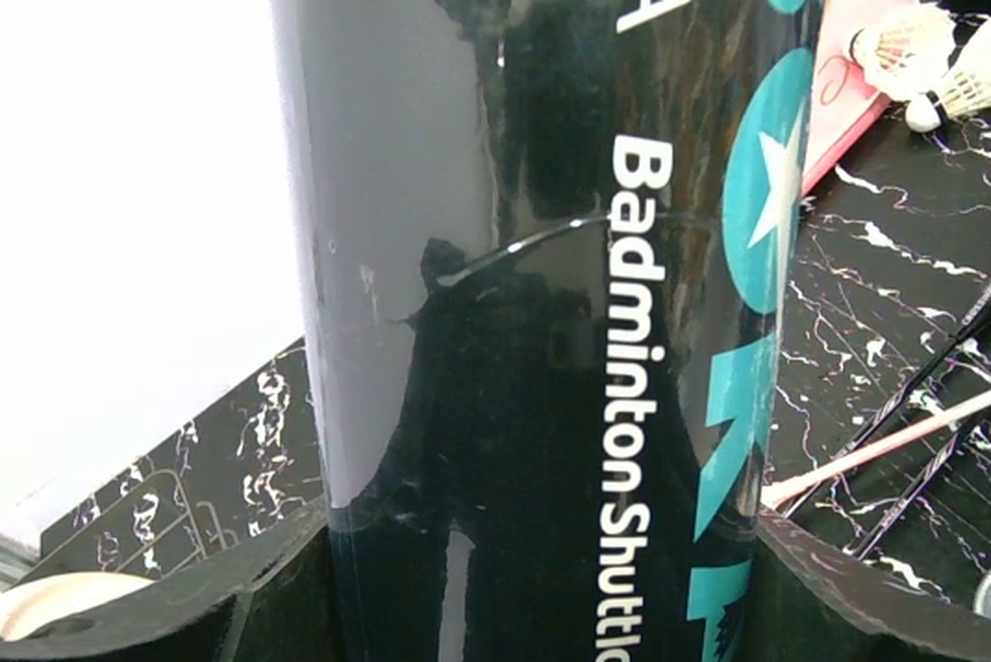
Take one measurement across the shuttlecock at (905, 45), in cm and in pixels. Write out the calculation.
Actual size ≈ 6.4 cm
Edge pixels: (888, 14), (929, 87)
Apparent size = sqrt((929 - 888)^2 + (87 - 14)^2) = 84 px
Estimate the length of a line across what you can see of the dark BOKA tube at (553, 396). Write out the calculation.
Actual size ≈ 5.8 cm
Edge pixels: (315, 396), (771, 396)
Apparent size = 771 - 315 = 456 px
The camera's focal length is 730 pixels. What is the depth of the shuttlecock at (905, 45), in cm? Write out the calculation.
Distance from the camera = focal length * actual size / apparent size = 730 * 6.4 / 84 = 55.6 cm
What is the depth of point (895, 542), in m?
0.385
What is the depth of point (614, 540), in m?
0.085
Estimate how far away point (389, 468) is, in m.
0.086
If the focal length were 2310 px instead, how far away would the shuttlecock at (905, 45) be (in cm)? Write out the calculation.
Distance from the camera = focal length * actual size / apparent size = 2310 * 6.4 / 84 = 176.0 cm
